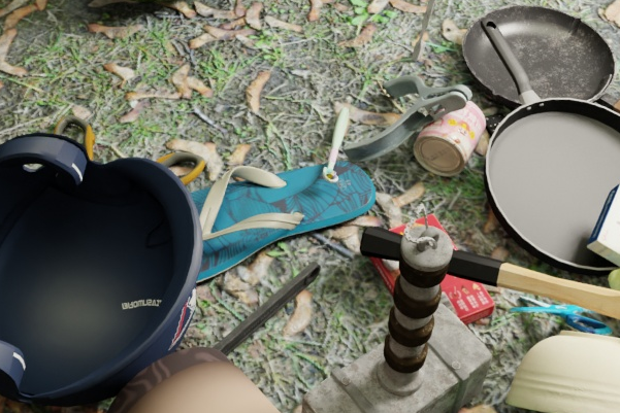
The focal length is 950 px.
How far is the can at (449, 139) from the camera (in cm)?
113.1
